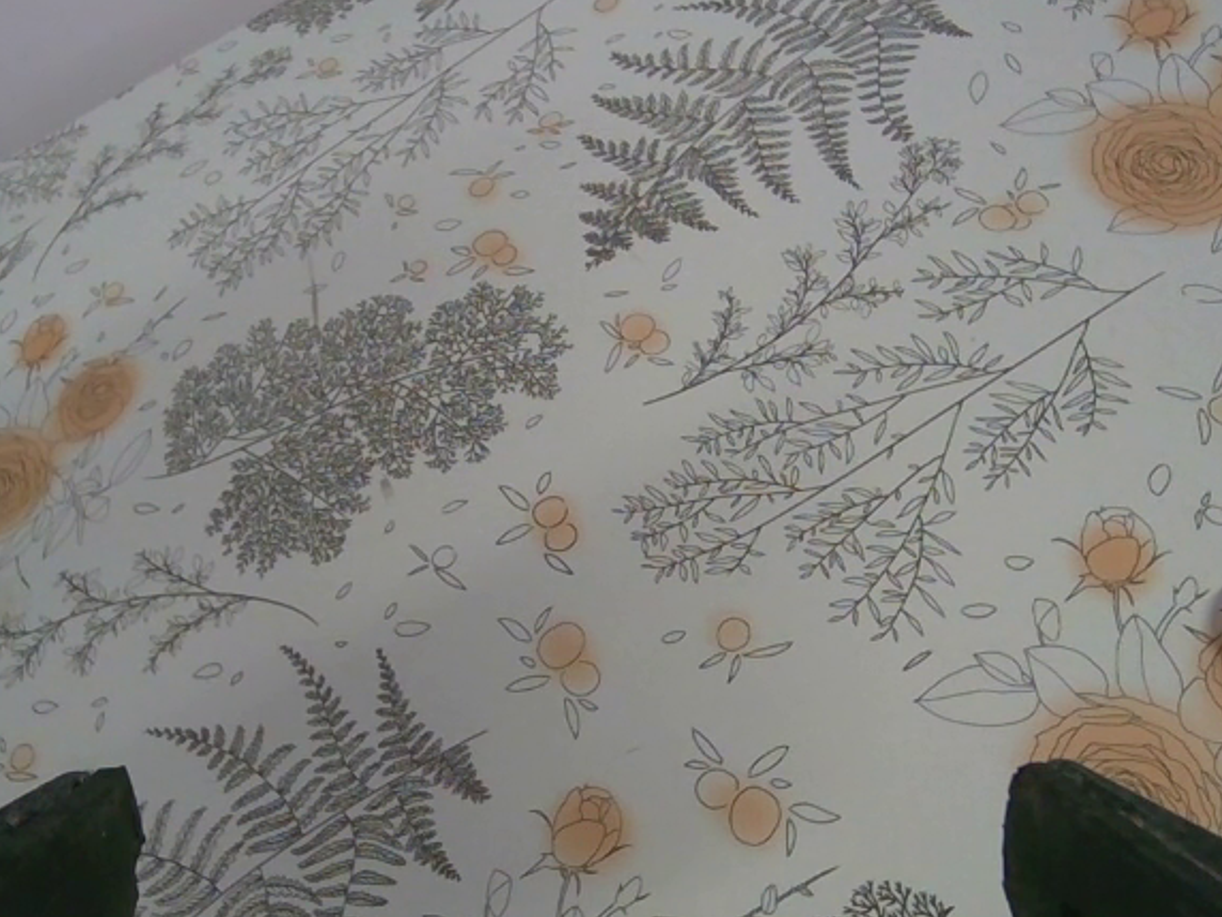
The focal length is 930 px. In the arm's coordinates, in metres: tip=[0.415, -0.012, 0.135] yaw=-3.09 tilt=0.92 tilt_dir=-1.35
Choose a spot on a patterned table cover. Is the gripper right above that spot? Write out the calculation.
Patterned table cover: at (573, 439)
Going straight down, the gripper lands at: (688, 886)
Error right in the picture ≈ -0.024 m
Error up in the picture ≈ 0.114 m
Picture right, in the arm's axes = (cos(yaw), sin(yaw)) = (cos(-3.09), sin(-3.09)) = (-0.999, -0.052)
Picture up, in the arm's axes = (-sin(yaw), cos(yaw)) = (0.052, -0.999)
Move = error right · picture right + error up · picture up = -0.024 · (-0.999, -0.052) + 0.114 · (0.052, -0.999) = (0.030, -0.113) m
Goal = tip + move = (0.415, -0.012) + (0.030, -0.113) = (0.445, -0.125) m
Distance to move = √(0.030² + (-0.113)²) = 0.117 m
Lined up (within 0.02 m)? 0.117 ≥ 0.02, so no
